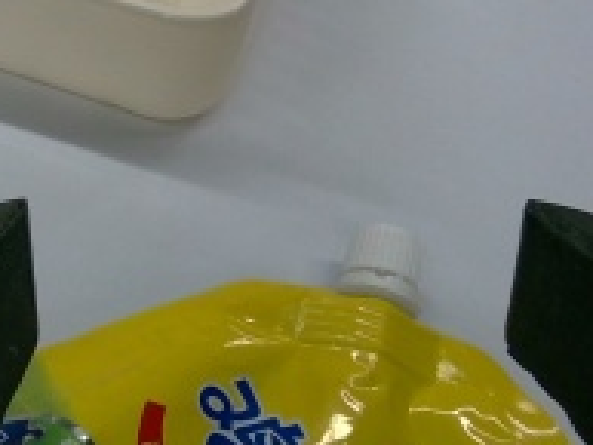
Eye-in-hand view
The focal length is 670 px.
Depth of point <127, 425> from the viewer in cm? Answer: approximately 13.6 centimeters
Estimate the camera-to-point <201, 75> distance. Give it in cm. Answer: approximately 18.7 centimeters
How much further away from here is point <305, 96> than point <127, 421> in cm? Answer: approximately 9.8 centimeters
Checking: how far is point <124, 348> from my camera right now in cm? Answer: approximately 15.0 centimeters
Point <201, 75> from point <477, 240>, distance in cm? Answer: approximately 9.9 centimeters
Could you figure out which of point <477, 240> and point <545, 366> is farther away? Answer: point <477, 240>
